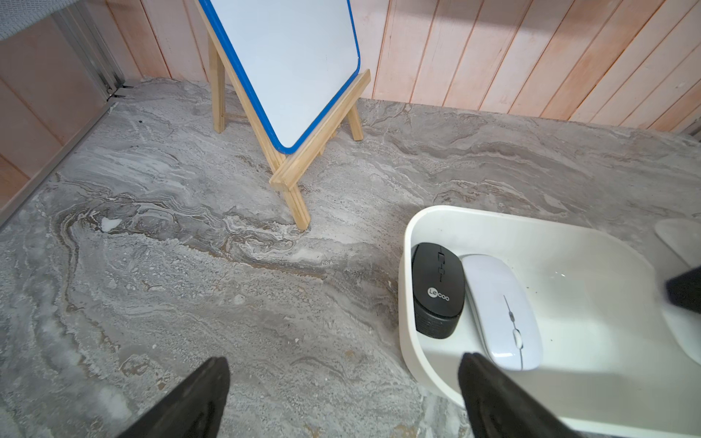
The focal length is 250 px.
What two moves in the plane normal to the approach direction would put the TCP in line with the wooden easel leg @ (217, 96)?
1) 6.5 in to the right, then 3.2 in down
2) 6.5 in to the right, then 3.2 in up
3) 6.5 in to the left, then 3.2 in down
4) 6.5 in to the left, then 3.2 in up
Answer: 4
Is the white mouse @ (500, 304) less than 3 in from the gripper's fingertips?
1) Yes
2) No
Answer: 2
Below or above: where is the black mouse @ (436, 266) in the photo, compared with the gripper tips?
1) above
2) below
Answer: 1
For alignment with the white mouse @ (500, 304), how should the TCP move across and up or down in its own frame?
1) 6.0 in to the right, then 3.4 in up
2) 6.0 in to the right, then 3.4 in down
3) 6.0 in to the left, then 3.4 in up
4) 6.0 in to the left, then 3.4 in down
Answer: 2
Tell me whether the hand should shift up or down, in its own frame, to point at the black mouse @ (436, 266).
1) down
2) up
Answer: 1
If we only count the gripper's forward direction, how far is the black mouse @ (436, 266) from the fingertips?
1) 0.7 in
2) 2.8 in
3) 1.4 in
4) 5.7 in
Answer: 4
